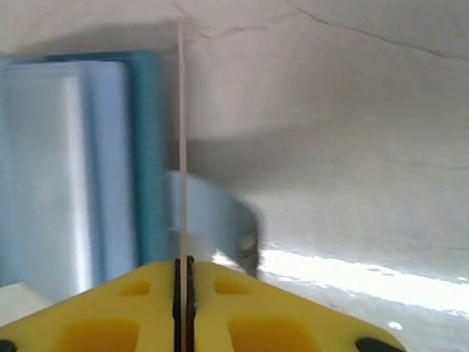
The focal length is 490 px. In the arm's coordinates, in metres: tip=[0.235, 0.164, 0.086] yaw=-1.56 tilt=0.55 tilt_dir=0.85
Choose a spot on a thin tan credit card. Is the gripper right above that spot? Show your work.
Thin tan credit card: at (182, 127)
Where the gripper would land: (282, 182)
Offset right in the image ≈ -0.038 m
Offset up in the image ≈ 0.017 m
Image right, in the arm's axes = (cos(yaw), sin(yaw)) = (cos(-1.56), sin(-1.56)) = (0.011, -1.000)
Image up, in the arm's axes = (-sin(yaw), cos(yaw)) = (1.000, 0.011)
Move = offset right · image right + offset up · image up = -0.038 · (0.011, -1.000) + 0.017 · (1.000, 0.011) = (0.017, 0.038) m
New position = tip + move = (0.235, 0.164) + (0.017, 0.038) = (0.252, 0.202) m
Length of the move = √(0.017² + 0.038²) = 0.042 m
Lined up (within 0.02 m)? 0.042 ≥ 0.02, so no
